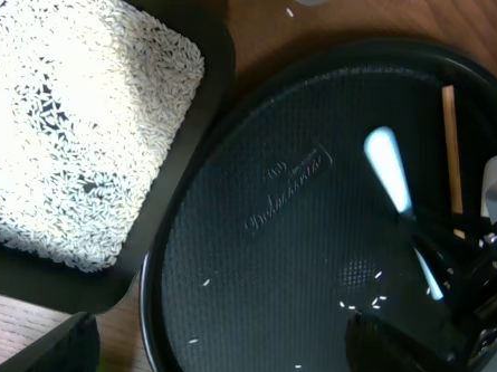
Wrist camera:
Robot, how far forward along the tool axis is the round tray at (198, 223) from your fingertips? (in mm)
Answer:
Something like 153 millimeters.
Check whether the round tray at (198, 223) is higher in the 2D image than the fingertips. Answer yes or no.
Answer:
Yes.
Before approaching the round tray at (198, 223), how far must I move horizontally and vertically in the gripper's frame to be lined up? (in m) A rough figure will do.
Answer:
You'd move 0.02 meters left and 0.05 meters down.
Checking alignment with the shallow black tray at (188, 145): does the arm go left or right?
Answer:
Should be left.
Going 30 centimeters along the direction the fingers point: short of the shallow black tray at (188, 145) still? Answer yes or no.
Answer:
no
